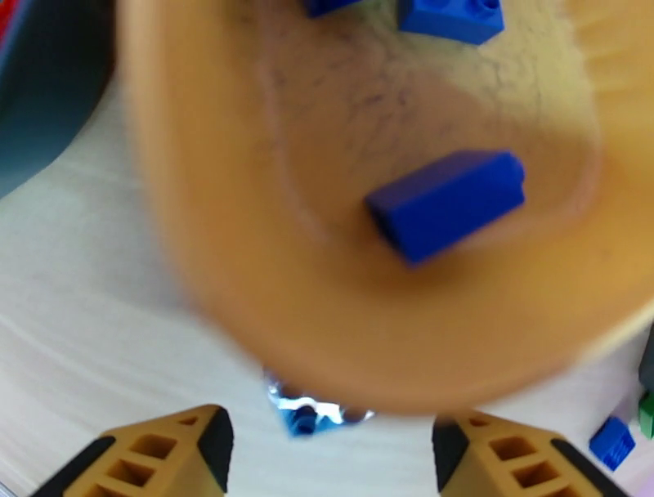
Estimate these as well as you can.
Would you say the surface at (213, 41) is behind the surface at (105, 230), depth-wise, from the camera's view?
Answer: No
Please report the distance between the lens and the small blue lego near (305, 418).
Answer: 0.105 m
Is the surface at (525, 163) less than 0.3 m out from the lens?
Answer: Yes
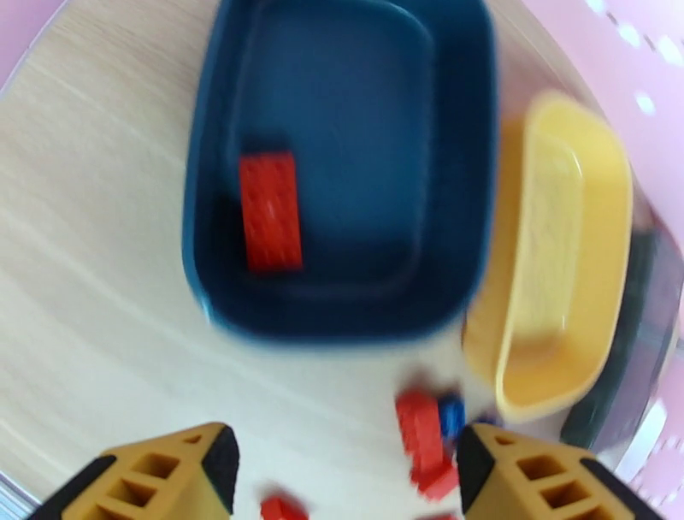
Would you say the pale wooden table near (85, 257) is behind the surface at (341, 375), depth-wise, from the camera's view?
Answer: No
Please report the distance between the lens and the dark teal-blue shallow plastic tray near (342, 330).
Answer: 0.188 m
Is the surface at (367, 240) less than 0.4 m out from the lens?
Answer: Yes
